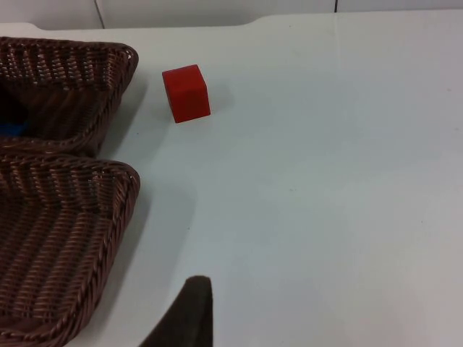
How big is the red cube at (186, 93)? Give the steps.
Physical span ≈ 6.9 cm
Endpoints: (180, 67), (193, 119)
Span in pixels = √((193 - 180)² + (119 - 67)²) = 54 px
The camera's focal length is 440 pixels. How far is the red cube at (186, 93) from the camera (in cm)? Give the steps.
Depth = focal length × physical span / span in pixels = 440 × 6.9 / 54 = 56.2 cm
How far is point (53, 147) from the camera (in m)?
0.475
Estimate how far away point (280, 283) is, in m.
0.421
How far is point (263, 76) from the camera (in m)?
0.632
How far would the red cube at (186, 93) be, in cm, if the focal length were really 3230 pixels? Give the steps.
Depth = focal length × physical span / span in pixels = 3230 × 6.9 / 54 = 412.7 cm
